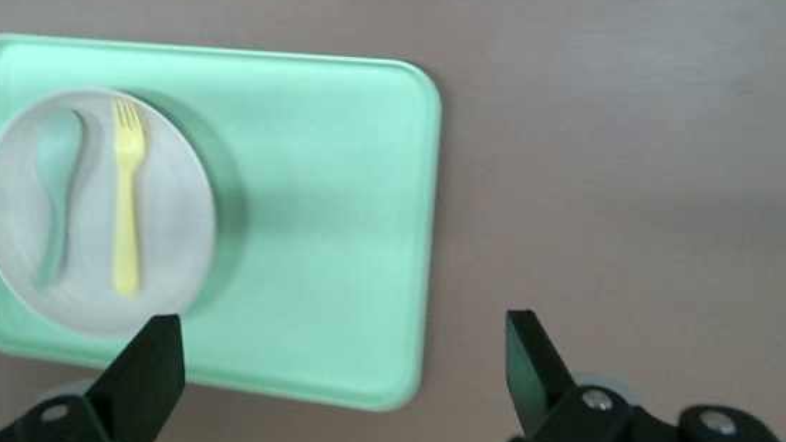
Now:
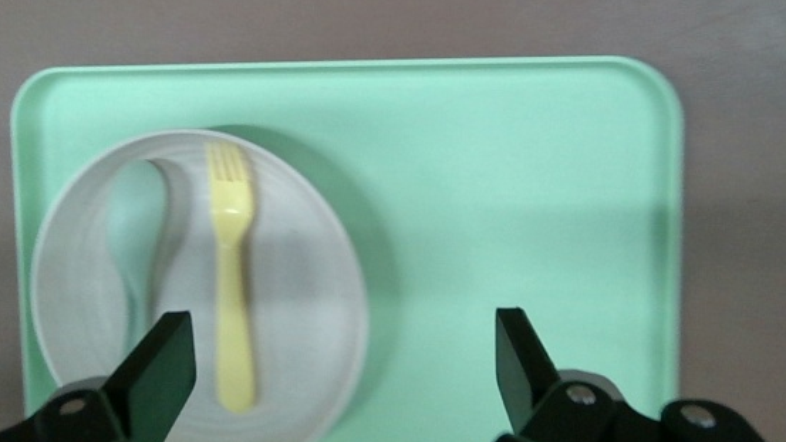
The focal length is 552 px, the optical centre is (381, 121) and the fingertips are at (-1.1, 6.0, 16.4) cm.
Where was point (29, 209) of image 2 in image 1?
out of view
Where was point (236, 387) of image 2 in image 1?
[126, 278]
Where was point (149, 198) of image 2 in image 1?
[70, 136]
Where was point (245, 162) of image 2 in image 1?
[141, 116]
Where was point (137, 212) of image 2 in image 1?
[60, 146]
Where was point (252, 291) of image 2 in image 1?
[140, 210]
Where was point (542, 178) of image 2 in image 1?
[346, 147]
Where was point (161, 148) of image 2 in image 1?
[81, 100]
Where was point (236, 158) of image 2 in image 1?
[135, 112]
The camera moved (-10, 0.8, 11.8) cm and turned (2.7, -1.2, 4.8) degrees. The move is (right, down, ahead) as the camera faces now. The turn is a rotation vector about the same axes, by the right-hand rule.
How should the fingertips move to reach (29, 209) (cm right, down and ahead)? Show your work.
Match in image 1: out of view, so can't triangulate
Depth by eye: about 33.4 cm
Right of the camera: about -21.6 cm
Down from the camera: about 5.4 cm
Offset = (right, down, depth) - fingertips = (-21.6, 5.4, 33.4) - (-1.1, 6.0, 16.4) = (-20.5, -0.6, 17.0) cm
Would the fingertips close on that exact spot? no
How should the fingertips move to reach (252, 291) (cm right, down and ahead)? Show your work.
Match in image 1: (140, 210)
Lens distortion: small
Without the rotation = (140, 210) rotated by (-2.7, 1.2, -4.8) degrees = (161, 255)
Parallax in x = 161 - 252 = -91 px
Pixels from centre = 161 - 381 = -220 px
Depth = (focal length * move right - pixels from centre * move ahead) / parallax = (552 * (-10) - (-220) * 11.8) / (-91) = (-5520 - (-2596)) / (-91) = -2924 / (-91) = 32.1 cm
Right of the camera = (x - centre x) * depth / focal length = (252 - 381) * 32.1 / 552 = -7.5 cm
Down from the camera = (y - centre y) * depth / focal length = (291 - 121) * 32.1 / 552 = 9.9 cm
Offset = (right, down, depth) - fingertips = (-7.5, 9.9, 32.1) - (-1.1, 6.0, 16.4) = (-6.4, 3.9, 15.7) cm
Would the fingertips close on that exact spot? no
